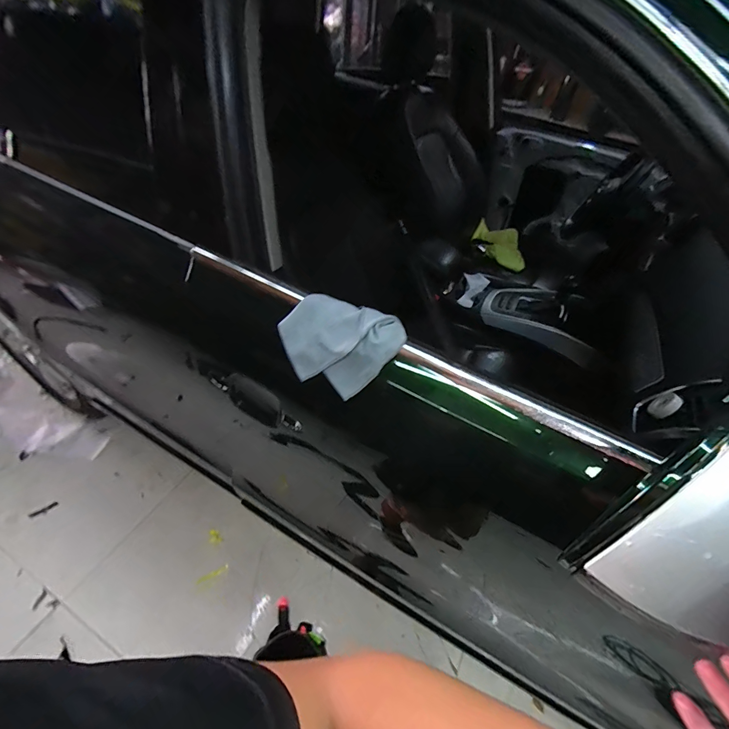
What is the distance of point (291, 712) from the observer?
0.639 ft

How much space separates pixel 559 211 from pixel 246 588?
213.6 centimetres

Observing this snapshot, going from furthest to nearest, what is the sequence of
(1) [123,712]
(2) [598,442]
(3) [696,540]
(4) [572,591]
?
(4) [572,591] → (2) [598,442] → (3) [696,540] → (1) [123,712]

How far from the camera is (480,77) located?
1.50 metres

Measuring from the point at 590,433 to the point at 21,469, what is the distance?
1.98 meters

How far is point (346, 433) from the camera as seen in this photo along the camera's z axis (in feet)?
3.52

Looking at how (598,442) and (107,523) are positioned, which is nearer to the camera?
(598,442)

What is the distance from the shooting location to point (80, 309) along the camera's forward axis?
144.4cm

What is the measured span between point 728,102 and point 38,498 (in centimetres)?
204.7

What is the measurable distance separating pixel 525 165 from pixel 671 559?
192.0 cm

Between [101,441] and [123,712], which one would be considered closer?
[123,712]

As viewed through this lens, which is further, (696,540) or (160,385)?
(160,385)

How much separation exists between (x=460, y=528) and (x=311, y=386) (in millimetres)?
548

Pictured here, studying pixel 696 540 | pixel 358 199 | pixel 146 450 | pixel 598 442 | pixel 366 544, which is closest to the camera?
pixel 696 540

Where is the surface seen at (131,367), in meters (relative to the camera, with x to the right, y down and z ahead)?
(-1.017, 0.012, 1.620)

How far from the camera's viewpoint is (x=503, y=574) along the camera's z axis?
847 millimetres

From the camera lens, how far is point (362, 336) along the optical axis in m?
0.53

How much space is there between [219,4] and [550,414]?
73.0 centimetres

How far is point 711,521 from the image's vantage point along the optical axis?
0.746 feet

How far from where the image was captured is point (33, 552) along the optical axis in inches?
52.04

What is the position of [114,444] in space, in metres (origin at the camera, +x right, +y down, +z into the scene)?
(-1.020, 0.328, 1.513)

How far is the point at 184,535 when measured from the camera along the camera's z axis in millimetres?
1386

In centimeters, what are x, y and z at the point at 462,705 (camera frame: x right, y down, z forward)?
(5.1, 17.6, 19.1)
